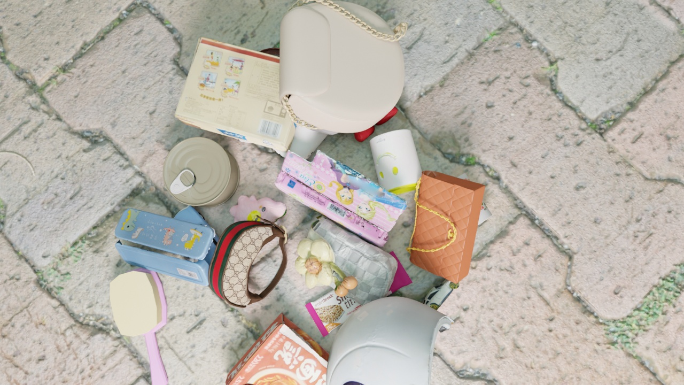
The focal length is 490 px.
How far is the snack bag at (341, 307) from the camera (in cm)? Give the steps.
Edges: (313, 321), (402, 267)
Actual size: about 19.5 cm
Apparent size = sqrt((402 - 313)^2 + (321 - 267)^2) = 104 px
Depth = focal length * actual size / apparent size = 490 * 19.5 / 104 = 91.9 cm
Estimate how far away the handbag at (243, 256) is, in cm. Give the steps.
Edges: (244, 220), (244, 307)
Actual size: about 15.8 cm
Apparent size = 307 - 220 = 87 px
Depth = focal length * actual size / apparent size = 490 * 15.8 / 87 = 89.0 cm
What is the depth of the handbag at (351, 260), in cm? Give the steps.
Edges: (305, 238), (391, 285)
Actual size: about 17.2 cm
Apparent size = sqrt((391 - 305)^2 + (285 - 238)^2) = 98 px
Depth = focal length * actual size / apparent size = 490 * 17.2 / 98 = 86.0 cm
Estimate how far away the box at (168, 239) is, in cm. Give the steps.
Edges: (115, 245), (215, 245)
Actual size: about 18.4 cm
Apparent size = 215 - 115 = 100 px
Depth = focal length * actual size / apparent size = 490 * 18.4 / 100 = 90.2 cm
